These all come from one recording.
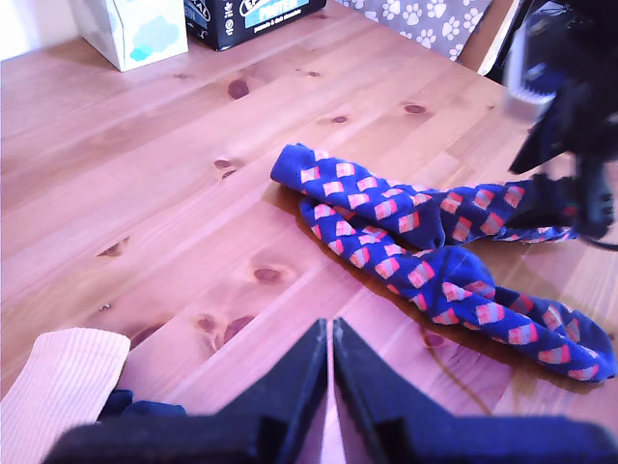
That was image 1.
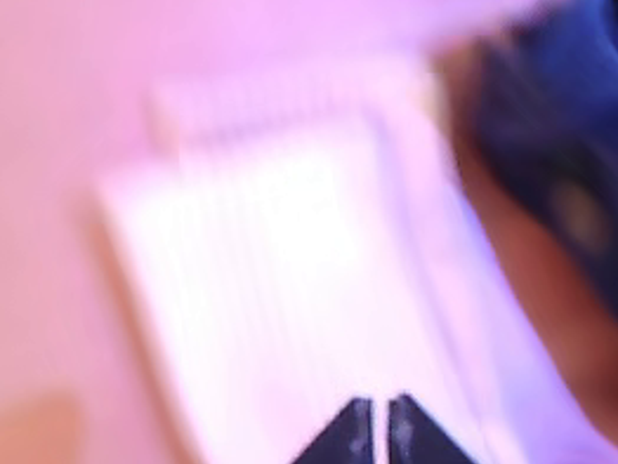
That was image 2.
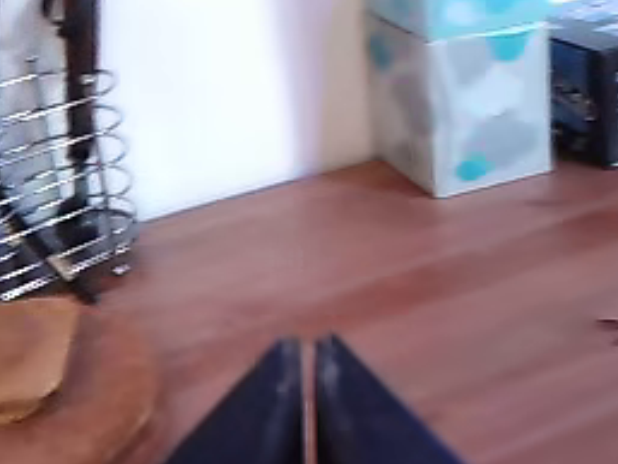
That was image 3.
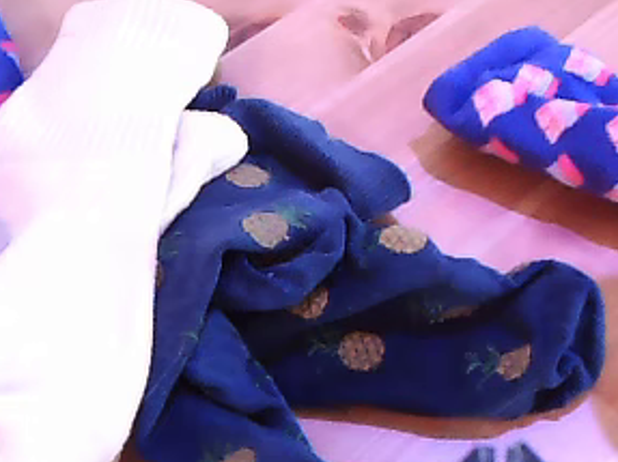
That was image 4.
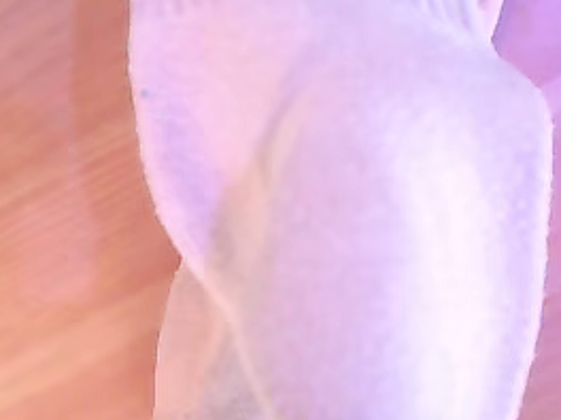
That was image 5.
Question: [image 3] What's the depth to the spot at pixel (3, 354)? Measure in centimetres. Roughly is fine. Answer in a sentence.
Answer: It's roughly 55 cm from the lens.

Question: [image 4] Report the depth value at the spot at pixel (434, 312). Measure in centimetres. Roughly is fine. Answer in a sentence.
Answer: It's about 32 cm away.

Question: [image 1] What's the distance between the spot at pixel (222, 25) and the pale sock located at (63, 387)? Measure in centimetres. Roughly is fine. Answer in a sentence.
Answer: It's about 49 cm.

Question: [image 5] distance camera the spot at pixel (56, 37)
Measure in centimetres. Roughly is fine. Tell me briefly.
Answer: About 28 cm.

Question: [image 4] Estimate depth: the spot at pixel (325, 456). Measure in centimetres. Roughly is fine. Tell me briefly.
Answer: Estimated at 33 cm.

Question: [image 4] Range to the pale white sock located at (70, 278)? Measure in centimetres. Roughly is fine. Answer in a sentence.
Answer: Its depth is about 31 cm.

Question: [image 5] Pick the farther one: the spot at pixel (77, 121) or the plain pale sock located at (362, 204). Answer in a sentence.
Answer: The spot at pixel (77, 121) is the farther one.

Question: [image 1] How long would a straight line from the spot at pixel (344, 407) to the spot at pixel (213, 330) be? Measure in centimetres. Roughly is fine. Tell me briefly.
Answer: Straight line: 26 cm.

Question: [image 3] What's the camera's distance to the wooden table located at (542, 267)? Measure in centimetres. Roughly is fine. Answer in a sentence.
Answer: That's 69 cm.

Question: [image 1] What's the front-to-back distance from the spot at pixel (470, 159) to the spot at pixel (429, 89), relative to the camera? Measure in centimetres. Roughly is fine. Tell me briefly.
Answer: 9 cm.

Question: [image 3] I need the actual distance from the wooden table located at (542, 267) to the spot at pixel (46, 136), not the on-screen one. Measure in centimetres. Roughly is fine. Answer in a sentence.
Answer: That's roughly 33 cm.

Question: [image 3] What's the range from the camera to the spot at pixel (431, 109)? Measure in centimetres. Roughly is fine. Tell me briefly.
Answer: Approximately 77 cm.

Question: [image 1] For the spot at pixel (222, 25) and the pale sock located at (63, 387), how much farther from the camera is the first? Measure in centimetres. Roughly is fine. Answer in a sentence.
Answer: The spot at pixel (222, 25) is 30 cm farther back.

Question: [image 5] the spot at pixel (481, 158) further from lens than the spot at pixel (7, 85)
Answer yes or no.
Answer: No.

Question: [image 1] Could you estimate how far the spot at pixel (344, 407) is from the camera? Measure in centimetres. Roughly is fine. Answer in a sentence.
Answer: Its depth is about 10 cm.

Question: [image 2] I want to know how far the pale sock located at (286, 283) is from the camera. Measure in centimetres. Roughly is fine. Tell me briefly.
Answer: About 27 cm from the camera.

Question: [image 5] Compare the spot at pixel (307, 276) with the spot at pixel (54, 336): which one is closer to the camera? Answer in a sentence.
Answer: The spot at pixel (307, 276) is in front.

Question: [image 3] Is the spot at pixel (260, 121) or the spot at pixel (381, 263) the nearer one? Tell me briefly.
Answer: Going with the spot at pixel (381, 263).

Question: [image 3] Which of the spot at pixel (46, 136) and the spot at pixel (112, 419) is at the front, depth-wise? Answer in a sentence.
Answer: The spot at pixel (112, 419) is closer to the camera.

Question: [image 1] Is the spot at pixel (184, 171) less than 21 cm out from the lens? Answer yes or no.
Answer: No.

